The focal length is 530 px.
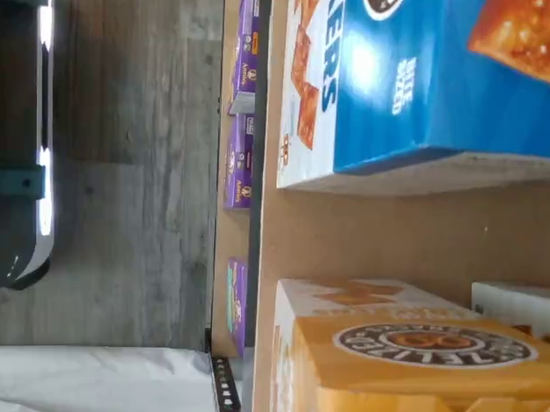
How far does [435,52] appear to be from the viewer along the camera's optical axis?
0.382 ft

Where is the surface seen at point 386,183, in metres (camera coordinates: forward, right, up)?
(0.226, 0.048, 0.010)

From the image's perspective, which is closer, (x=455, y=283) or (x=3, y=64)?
(x=455, y=283)

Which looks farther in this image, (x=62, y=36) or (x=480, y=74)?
(x=62, y=36)

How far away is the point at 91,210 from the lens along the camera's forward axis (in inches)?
39.19

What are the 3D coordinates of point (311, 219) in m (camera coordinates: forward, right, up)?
(0.323, 0.022, -0.008)

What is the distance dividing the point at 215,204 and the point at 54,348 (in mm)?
385

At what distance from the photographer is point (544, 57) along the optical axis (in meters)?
0.11

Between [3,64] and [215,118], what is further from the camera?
[215,118]

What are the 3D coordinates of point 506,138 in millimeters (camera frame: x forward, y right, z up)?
(113, 49, 14)

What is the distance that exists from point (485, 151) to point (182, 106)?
3.134 feet

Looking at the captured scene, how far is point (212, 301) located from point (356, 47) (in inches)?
33.50

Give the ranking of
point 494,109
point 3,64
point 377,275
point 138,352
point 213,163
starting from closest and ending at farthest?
point 494,109, point 377,275, point 3,64, point 138,352, point 213,163

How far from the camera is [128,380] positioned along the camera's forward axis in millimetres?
936

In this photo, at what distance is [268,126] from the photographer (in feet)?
1.06

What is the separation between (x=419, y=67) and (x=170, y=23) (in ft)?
3.22

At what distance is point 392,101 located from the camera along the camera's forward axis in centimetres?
13.8

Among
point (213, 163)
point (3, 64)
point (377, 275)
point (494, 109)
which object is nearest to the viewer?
point (494, 109)

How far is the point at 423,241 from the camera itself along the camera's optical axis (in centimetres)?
33.4

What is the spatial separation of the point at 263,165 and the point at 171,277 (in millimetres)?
716

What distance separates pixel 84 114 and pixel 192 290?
38.6 cm

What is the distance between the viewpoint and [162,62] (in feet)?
3.35

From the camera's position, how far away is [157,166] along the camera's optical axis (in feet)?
3.33
